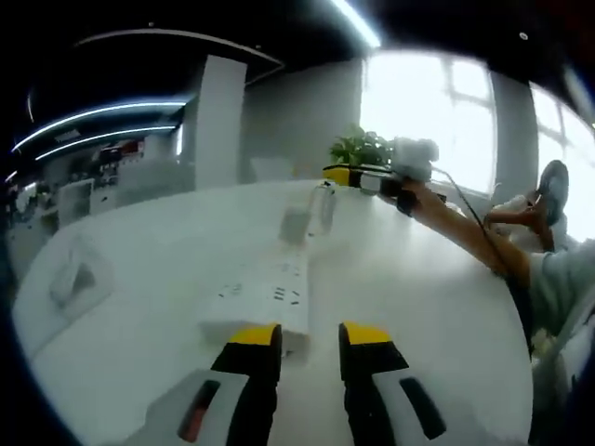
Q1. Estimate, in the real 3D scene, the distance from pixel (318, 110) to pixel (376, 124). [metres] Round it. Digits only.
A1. 0.76

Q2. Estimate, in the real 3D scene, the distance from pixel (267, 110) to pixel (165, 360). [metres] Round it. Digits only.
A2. 3.08

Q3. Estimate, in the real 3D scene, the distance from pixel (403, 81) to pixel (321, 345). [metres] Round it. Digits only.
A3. 2.46

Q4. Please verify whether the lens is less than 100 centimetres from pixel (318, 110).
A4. nope

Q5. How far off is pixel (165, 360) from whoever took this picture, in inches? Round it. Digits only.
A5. 4

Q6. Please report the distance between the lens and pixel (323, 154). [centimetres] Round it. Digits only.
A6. 231

